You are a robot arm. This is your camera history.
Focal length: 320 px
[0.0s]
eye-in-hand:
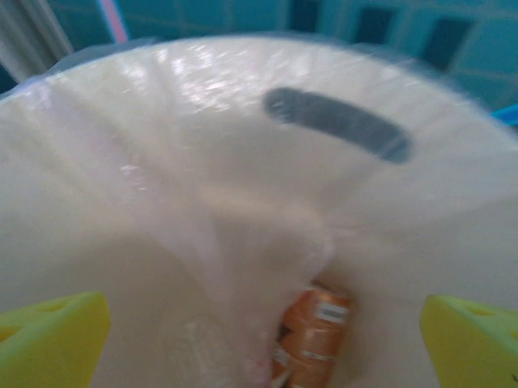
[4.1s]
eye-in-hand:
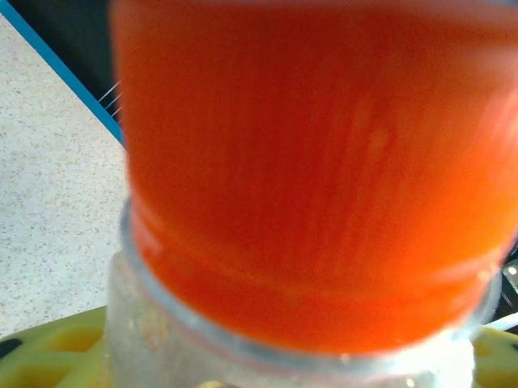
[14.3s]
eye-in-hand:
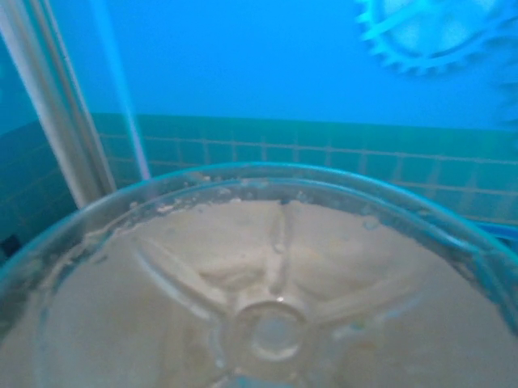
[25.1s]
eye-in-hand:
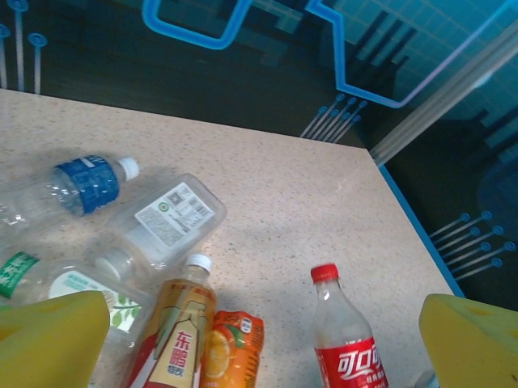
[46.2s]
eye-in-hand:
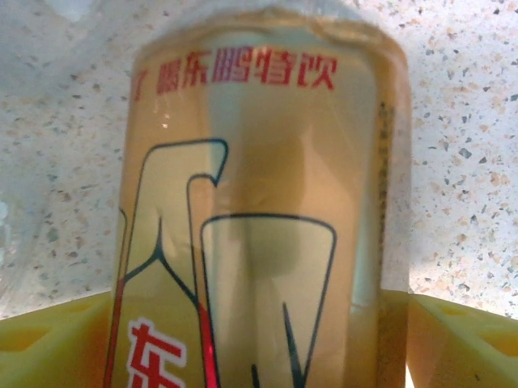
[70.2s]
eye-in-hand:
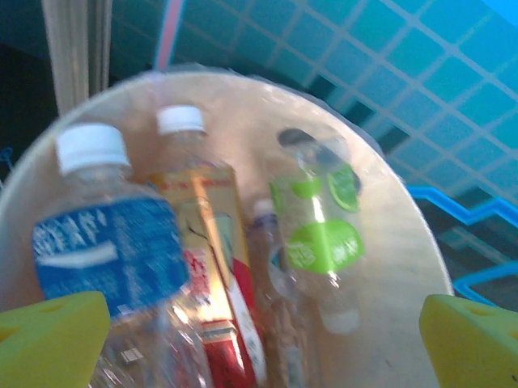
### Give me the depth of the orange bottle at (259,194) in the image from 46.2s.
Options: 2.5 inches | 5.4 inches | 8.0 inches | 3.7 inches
2.5 inches

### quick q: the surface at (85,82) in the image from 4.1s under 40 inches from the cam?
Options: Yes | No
Yes

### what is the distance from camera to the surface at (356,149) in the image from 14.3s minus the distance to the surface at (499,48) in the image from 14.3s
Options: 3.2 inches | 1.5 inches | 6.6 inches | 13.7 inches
3.2 inches

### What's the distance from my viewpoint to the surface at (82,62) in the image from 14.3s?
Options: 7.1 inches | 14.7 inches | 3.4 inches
14.7 inches

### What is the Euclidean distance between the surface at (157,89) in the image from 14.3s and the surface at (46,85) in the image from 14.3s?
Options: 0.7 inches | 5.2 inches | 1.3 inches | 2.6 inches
5.2 inches

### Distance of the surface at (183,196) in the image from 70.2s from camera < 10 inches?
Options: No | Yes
Yes

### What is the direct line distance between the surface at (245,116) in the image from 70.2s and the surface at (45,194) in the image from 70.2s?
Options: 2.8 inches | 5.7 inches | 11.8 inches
5.7 inches

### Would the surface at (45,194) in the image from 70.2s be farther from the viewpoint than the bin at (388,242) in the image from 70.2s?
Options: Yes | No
No

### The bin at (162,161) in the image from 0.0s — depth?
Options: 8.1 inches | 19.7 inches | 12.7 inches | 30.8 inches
8.1 inches

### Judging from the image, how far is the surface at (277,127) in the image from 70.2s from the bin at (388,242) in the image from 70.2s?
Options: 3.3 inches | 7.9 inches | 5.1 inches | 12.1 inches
5.1 inches

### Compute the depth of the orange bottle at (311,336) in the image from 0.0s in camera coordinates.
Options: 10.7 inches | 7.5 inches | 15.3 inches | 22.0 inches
10.7 inches

